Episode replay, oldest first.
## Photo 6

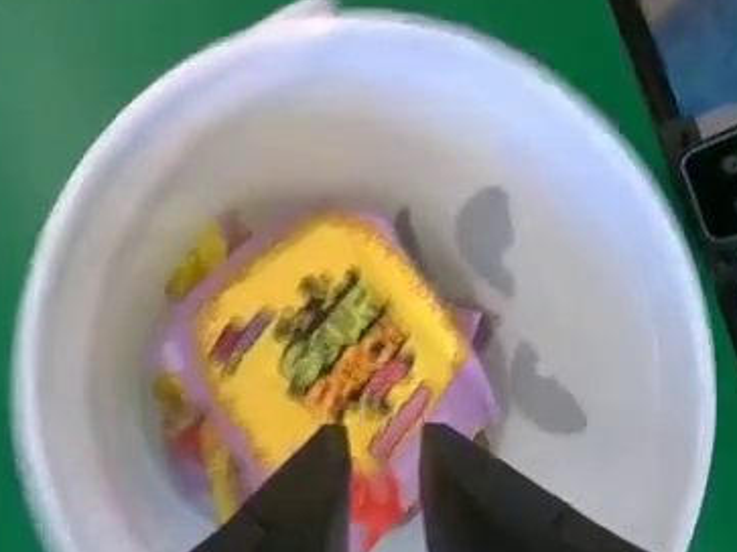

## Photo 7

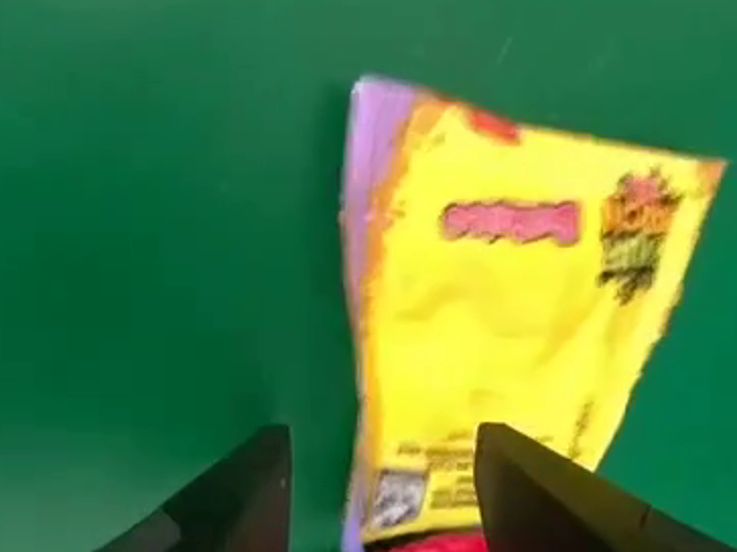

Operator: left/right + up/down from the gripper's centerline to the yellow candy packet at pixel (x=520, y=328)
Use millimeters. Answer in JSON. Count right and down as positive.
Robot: {"right_mm": 23, "down_mm": -19}
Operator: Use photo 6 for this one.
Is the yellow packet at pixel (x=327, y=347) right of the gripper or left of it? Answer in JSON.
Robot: {"result": "left"}
